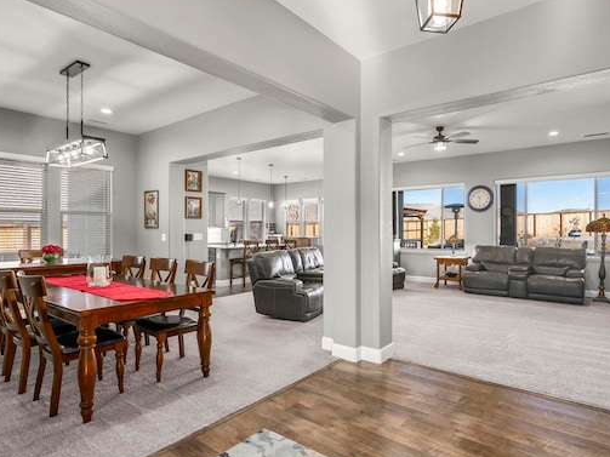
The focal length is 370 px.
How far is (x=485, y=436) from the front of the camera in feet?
7.19

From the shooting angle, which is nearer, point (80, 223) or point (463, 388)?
point (463, 388)

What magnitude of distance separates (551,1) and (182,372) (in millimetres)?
4165

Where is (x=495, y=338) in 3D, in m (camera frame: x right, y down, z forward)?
(2.22, 1.28, 4.10)

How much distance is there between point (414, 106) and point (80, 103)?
450 centimetres

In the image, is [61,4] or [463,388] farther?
[463,388]

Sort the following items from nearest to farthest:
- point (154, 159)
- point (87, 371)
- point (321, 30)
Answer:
point (87, 371) < point (321, 30) < point (154, 159)

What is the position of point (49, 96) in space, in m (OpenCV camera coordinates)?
(-3.26, -1.70, 4.97)

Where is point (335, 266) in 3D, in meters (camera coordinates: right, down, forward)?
(0.32, 0.38, 3.73)

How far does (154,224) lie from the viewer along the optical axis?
6.53m

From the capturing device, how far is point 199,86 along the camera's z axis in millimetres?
4466

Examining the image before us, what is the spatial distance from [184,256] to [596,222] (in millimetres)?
7163

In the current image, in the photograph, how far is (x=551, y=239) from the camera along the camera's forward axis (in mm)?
7368

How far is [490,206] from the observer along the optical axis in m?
7.87

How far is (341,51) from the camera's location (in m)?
3.35

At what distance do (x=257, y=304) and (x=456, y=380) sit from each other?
3112mm

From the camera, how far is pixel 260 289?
538 centimetres

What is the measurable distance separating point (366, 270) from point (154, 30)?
8.29 ft

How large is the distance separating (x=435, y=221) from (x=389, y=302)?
588 cm

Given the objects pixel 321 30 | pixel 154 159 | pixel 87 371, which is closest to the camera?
pixel 87 371

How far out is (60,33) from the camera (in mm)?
3359

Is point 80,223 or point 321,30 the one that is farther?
point 80,223

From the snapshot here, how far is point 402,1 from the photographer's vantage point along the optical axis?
8.80ft
